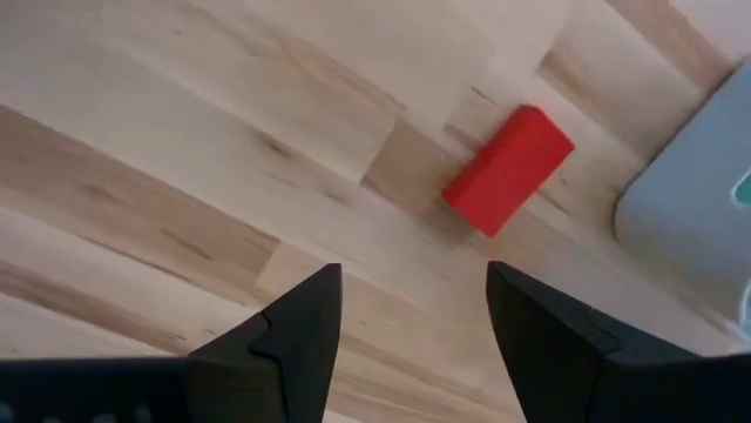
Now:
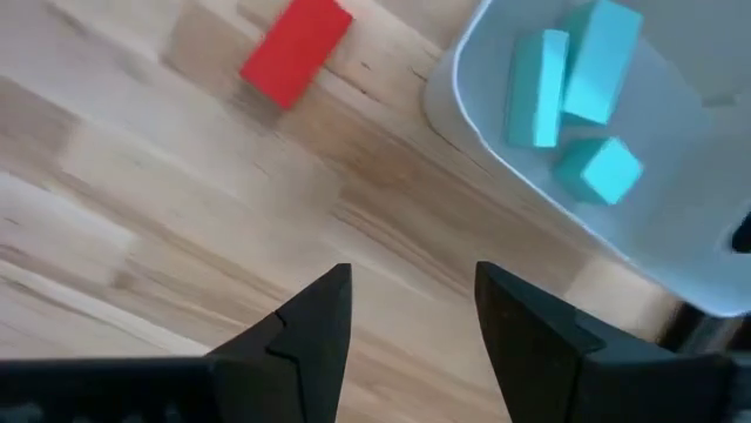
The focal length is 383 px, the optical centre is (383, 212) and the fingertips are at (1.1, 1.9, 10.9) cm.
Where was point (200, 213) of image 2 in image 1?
[386, 322]
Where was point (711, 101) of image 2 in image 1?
out of view
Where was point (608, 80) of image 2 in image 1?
out of view
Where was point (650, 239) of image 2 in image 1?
out of view
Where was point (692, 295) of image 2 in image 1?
out of view
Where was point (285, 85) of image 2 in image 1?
[493, 212]
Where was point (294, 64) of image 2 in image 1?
[509, 189]
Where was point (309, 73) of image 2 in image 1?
[522, 198]
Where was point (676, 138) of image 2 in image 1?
out of view
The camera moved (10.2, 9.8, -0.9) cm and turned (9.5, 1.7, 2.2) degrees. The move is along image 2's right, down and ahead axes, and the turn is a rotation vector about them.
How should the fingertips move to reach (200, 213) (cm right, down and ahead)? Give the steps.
Same point in image 1: (386, 322)
Lens distortion: small
Corrected for the turn = (386, 322) rotated by (-9.5, -1.7, -2.2) degrees = (380, 395)
Shift in y = 395 - 213 = 182 px
Pixels from centre = 395 - 212 = 183 px
Depth = (focal length · move down - pixels from centre · move ahead) / shift = (383 · 9.8 - 183 · (-0.9)) / 182 = (3753.4 - (-164.7)) / 182 = 3918.1 / 182 = 21.5 cm
Right of the camera = (x - centre x) · depth / focal length = (200 - 383) · 21.5 / 383 = -10.3 cm
Down from the camera = (y - centre y) · depth / focal length = (213 - 212) · 21.5 / 383 = 0.1 cm
Offset = (right, down, depth) - fingertips = (-10.3, 0.1, 21.5) - (1.1, 1.9, 10.9) = (-11.4, -1.8, 10.6) cm
Is that point where the fingertips would close? no
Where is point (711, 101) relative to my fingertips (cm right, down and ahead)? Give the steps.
Same point in image 1: out of view, so can't triangulate
Depth by eye ≈ 24.9 cm
Right of the camera ≈ 21.6 cm
Down from the camera ≈ -7.3 cm
Offset = (right, down, depth) - fingertips = (21.6, -7.3, 24.9) - (1.1, 1.9, 10.9) = (20.5, -9.2, 14.0) cm
Is that point where the fingertips would close? no
